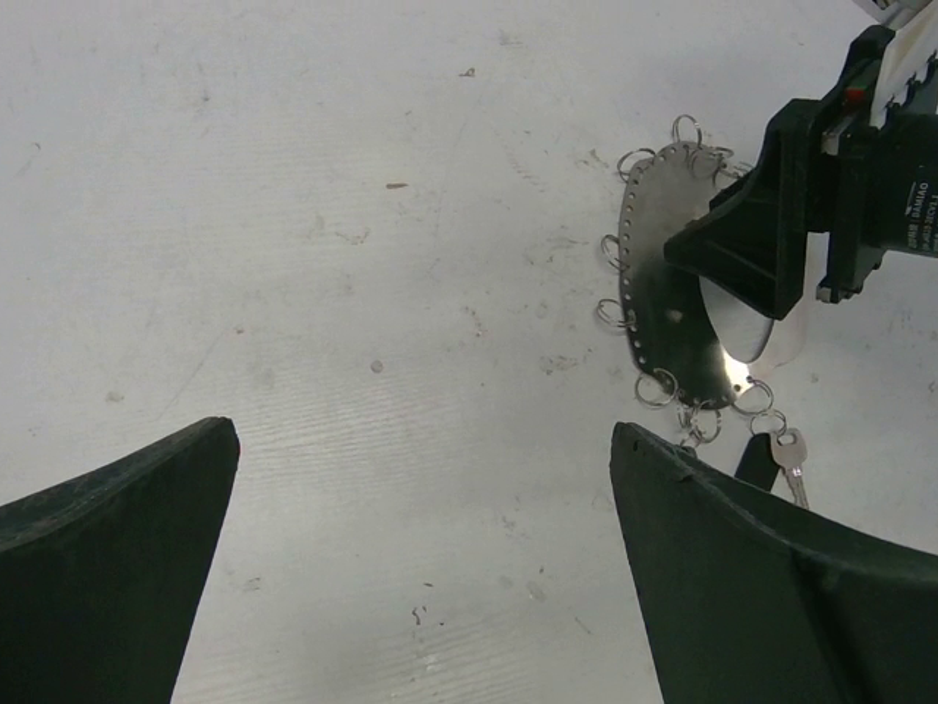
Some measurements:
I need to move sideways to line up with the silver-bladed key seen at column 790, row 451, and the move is 20.4 cm to the right.
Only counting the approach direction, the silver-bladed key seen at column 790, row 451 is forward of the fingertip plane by 11.0 cm.
